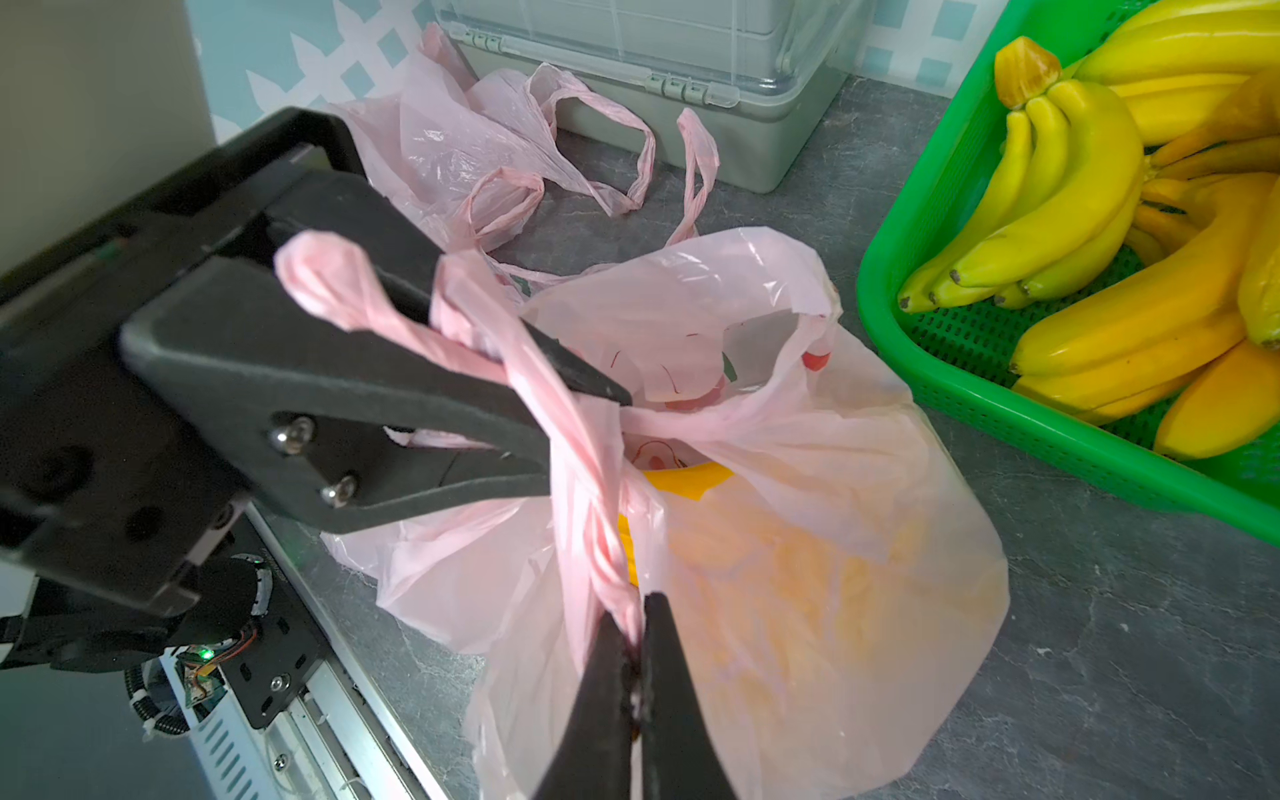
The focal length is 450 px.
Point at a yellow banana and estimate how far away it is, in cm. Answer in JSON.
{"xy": [997, 201], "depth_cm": 34.6}
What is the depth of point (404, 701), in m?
0.337
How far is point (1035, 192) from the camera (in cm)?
32.0
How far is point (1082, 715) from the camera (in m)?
0.259
